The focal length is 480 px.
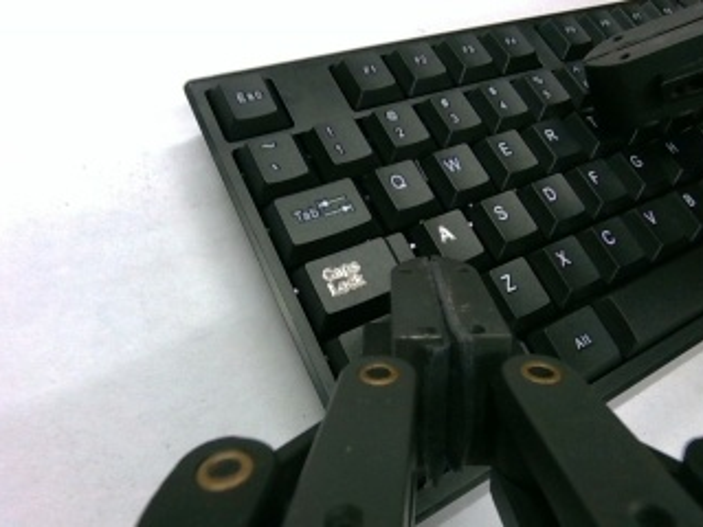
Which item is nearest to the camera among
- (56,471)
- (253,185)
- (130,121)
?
(56,471)

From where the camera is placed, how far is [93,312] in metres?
0.119

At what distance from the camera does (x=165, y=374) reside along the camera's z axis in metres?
0.115

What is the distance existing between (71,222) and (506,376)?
117 millimetres

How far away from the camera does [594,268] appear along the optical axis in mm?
123

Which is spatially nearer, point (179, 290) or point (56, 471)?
point (56, 471)

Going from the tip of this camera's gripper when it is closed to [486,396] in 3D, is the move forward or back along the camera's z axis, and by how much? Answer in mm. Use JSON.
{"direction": "back", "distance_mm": 40}

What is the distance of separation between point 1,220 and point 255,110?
7.0cm

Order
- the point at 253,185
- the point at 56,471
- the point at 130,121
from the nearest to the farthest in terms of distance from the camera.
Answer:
the point at 56,471
the point at 253,185
the point at 130,121

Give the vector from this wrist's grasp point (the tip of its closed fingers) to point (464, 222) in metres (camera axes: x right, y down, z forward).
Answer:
(0.010, -0.017, 0.011)

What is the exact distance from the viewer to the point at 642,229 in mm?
133

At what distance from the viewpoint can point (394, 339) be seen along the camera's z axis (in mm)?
73

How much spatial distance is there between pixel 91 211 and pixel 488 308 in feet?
0.357

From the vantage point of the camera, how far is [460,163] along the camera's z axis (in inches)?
5.14

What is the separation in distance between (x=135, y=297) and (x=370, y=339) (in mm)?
68

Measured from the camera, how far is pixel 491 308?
0.251ft

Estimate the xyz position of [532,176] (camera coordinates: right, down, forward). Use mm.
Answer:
(54, -26, 137)

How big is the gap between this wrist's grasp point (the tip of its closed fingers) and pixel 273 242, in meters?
0.041

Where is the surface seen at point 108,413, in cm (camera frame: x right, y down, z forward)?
(-5.3, 3.3, 10.9)

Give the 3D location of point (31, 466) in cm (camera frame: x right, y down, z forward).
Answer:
(-6.5, 4.2, 10.2)

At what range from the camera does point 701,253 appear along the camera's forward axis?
0.437 feet

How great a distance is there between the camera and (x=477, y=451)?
0.241 feet

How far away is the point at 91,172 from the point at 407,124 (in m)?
0.089

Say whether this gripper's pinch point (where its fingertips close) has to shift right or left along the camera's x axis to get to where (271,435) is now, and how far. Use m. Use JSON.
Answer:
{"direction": "left", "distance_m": 0.038}

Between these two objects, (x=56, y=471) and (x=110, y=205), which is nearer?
(x=56, y=471)

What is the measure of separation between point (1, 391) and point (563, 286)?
0.435 ft

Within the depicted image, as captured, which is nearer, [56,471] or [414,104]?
[56,471]
